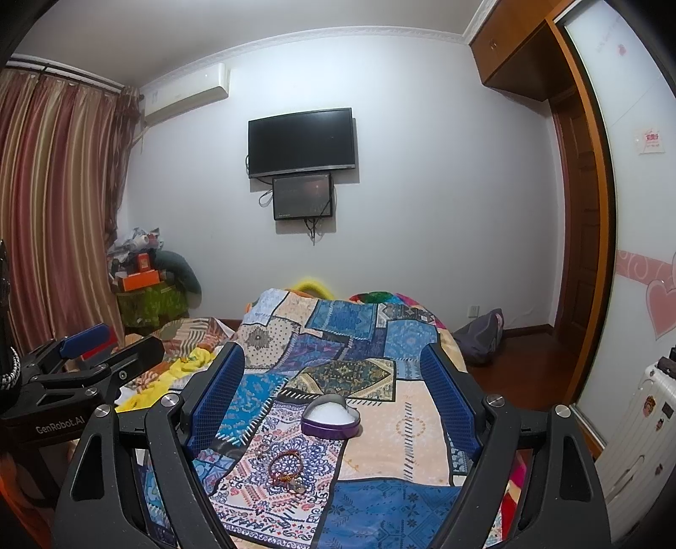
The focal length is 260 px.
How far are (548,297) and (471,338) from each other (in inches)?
39.08

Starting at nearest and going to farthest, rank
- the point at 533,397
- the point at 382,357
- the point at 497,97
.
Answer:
1. the point at 382,357
2. the point at 533,397
3. the point at 497,97

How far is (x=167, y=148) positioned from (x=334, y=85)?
1467 millimetres

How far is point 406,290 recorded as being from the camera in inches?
69.73

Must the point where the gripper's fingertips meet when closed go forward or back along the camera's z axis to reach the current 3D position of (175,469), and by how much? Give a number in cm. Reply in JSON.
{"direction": "back", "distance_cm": 7.9}

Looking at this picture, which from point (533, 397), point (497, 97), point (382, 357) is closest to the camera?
point (382, 357)

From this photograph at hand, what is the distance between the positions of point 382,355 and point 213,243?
5.072 feet

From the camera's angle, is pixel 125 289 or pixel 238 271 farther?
pixel 238 271

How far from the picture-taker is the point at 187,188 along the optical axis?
5.814ft

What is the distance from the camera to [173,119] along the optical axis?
1658 millimetres

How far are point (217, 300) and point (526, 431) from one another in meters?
2.09

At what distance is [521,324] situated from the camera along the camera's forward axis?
68.16 inches

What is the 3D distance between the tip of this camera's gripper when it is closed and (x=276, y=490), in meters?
0.29

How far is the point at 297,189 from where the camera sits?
1.62 meters

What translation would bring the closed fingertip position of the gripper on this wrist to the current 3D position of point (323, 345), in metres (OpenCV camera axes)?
(-0.020, 0.183, 0.730)

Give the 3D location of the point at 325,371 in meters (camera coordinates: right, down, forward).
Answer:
(-0.006, 0.213, 0.582)

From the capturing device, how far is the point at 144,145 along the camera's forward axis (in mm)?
1727

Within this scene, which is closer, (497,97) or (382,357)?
(382,357)

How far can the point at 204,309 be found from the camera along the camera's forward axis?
1.96 meters

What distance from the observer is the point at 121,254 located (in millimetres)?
1567

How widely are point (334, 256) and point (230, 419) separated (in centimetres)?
143.1

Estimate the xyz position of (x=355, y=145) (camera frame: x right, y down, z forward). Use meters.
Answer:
(0.177, -0.896, 1.583)

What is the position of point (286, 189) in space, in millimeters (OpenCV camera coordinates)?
(-278, -589, 1628)

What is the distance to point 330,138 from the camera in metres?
1.53

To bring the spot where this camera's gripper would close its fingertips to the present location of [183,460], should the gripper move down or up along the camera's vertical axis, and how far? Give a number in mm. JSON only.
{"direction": "down", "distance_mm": 17}

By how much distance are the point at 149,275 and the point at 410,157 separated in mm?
1939

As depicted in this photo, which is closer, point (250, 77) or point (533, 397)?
point (533, 397)
